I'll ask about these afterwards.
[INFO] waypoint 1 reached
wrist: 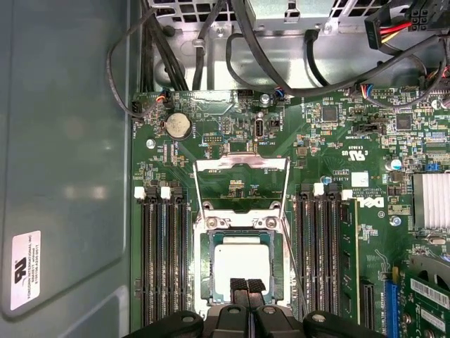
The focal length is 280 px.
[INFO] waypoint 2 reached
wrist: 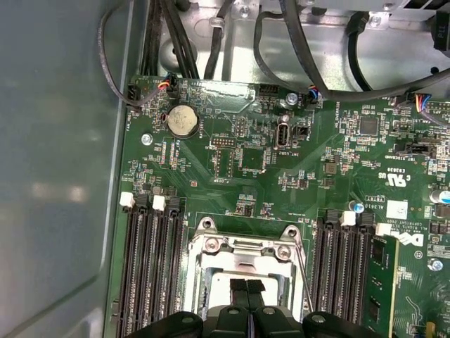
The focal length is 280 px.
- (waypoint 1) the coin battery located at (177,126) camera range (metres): 0.224
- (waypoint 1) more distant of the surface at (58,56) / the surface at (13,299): surface at (58,56)
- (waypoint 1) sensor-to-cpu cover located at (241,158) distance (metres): 0.223
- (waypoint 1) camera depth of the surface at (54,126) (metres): 0.139
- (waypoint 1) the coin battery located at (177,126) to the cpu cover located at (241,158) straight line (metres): 0.057
